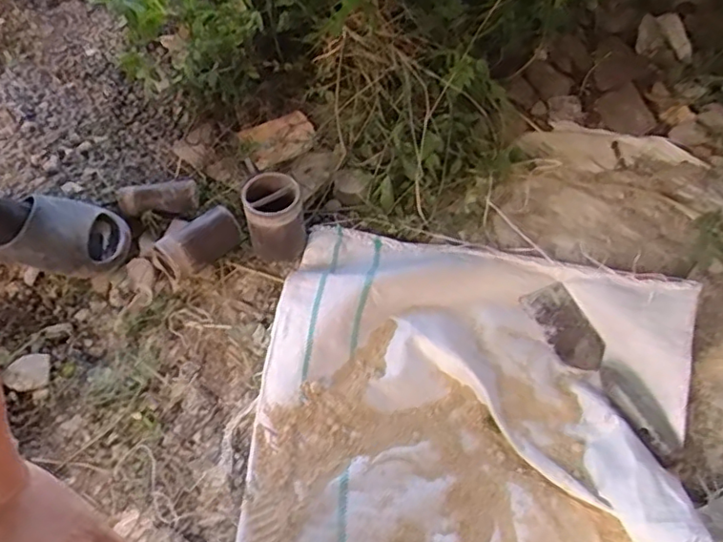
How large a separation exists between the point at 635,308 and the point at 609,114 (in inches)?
16.32

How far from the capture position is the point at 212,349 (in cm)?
75.8

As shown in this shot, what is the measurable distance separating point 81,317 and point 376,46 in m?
0.56

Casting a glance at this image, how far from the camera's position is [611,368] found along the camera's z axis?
0.75 metres

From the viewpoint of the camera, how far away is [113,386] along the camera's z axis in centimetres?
73.0

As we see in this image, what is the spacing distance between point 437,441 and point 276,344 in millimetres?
223

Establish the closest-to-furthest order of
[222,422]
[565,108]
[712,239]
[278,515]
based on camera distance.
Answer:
1. [278,515]
2. [222,422]
3. [712,239]
4. [565,108]

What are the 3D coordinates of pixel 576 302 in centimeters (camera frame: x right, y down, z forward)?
(29.2, 4.2, 81.1)

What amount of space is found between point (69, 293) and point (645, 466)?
741 mm

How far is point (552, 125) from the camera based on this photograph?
0.99m

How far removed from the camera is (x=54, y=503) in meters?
0.36

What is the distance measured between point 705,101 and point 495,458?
0.73m

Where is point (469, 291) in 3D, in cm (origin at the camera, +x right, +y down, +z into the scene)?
(14.8, 2.8, 81.4)

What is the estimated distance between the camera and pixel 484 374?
738mm

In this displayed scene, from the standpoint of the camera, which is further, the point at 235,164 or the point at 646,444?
the point at 235,164

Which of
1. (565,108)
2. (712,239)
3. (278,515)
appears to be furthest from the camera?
(565,108)

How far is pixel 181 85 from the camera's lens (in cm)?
95.2

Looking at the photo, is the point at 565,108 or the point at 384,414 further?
the point at 565,108

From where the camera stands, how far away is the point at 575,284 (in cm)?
81.5

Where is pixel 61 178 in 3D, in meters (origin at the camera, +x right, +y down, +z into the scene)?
(-0.456, -0.140, 0.906)

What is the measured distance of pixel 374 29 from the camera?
86.9 cm

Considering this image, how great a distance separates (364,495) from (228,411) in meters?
0.19

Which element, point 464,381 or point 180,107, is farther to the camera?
point 180,107
